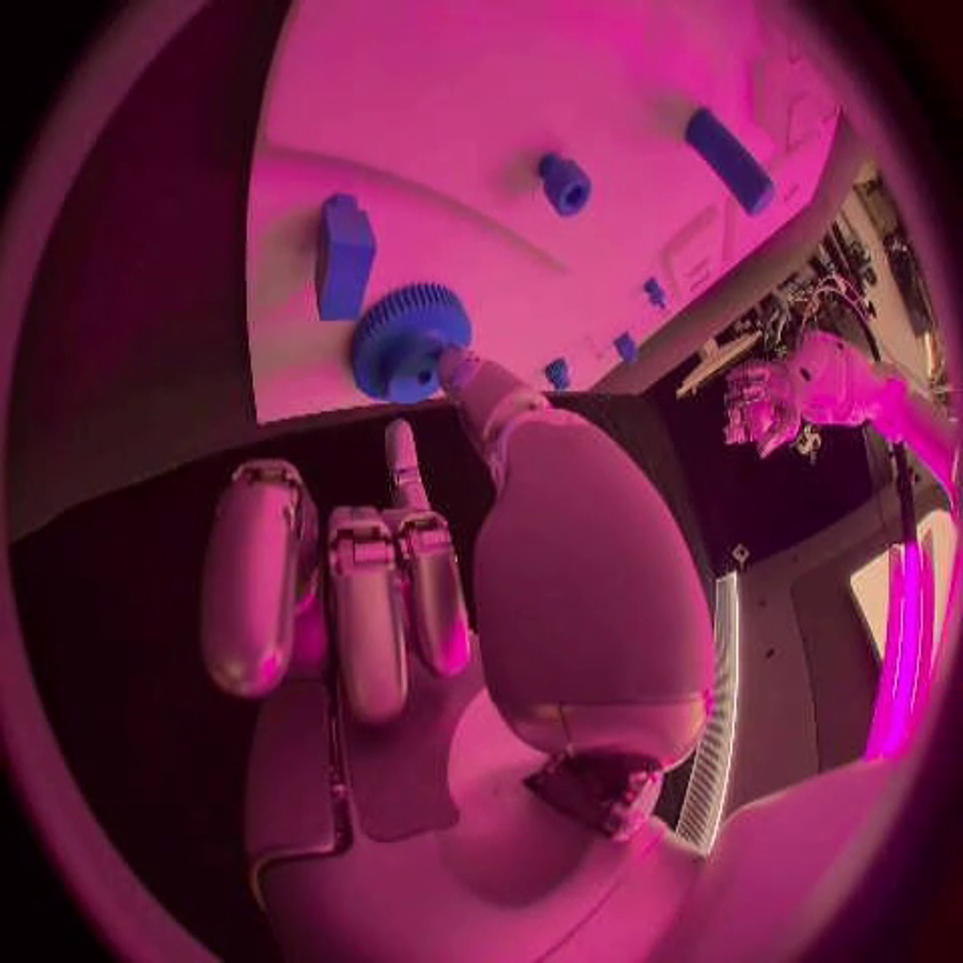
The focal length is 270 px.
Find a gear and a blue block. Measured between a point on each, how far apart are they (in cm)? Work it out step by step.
Gear: at (412, 342), depth ~ 10.7 cm
Blue block: at (344, 249), depth ~ 5.3 cm
Offset across the image ~ 0.6 cm
Depth offset = 10.7 - 5.3 = 5.4 cm
Straight-line distance = sqrt(offset across the image**2 + depth offset**2) = sqrt(0.6**2 + 5.4**2) = 5.4 cm
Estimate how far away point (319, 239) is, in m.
0.06
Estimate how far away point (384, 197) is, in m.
0.06
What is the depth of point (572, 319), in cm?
18.1
